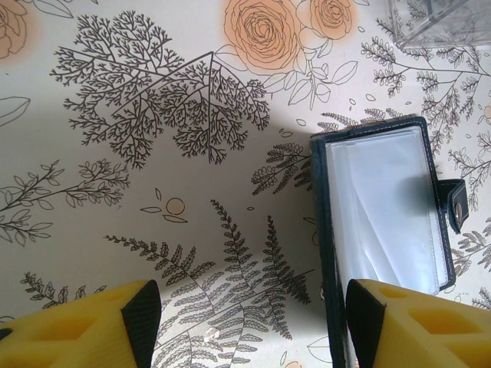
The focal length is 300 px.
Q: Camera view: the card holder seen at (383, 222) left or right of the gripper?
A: Right
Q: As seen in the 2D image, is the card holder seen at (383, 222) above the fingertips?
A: Yes
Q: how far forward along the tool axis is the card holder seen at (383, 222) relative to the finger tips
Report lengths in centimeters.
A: Roughly 6 cm
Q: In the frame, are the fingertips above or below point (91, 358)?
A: Above
